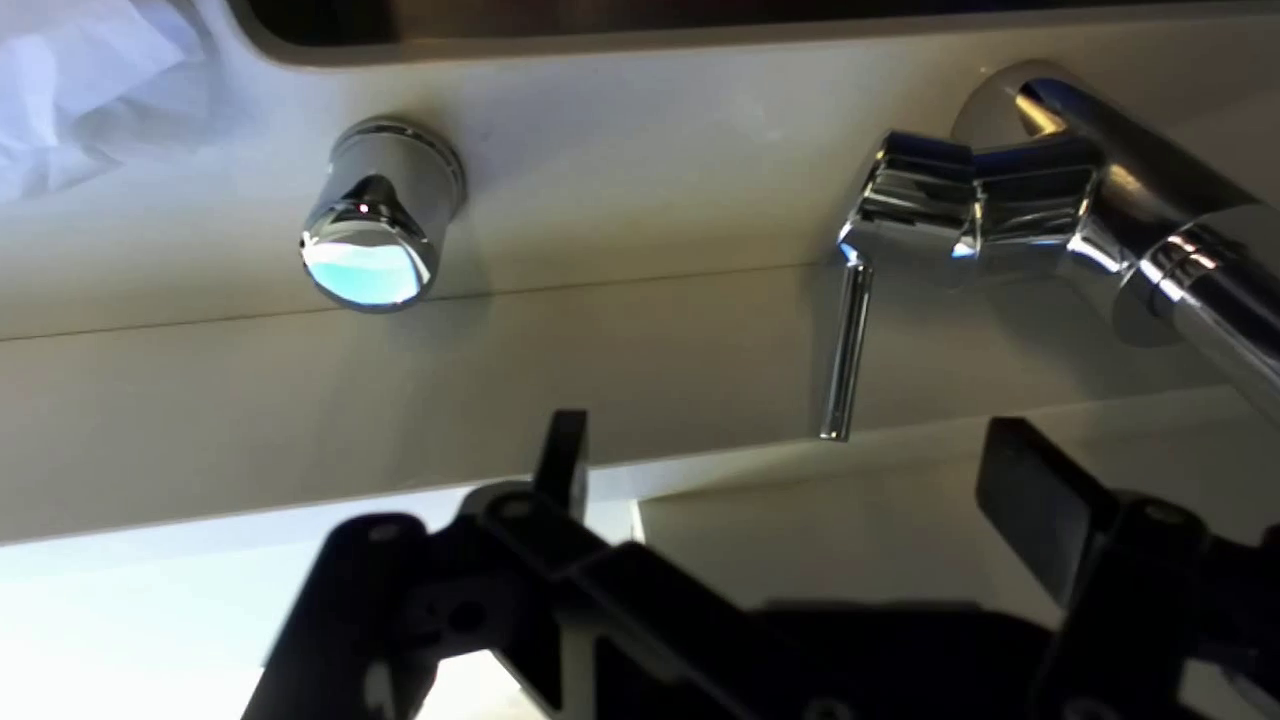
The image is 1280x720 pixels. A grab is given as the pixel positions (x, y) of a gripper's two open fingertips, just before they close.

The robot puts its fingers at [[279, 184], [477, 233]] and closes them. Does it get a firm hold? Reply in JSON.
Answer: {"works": true}

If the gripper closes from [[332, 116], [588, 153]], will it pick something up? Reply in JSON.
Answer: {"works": false, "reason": "slips"}

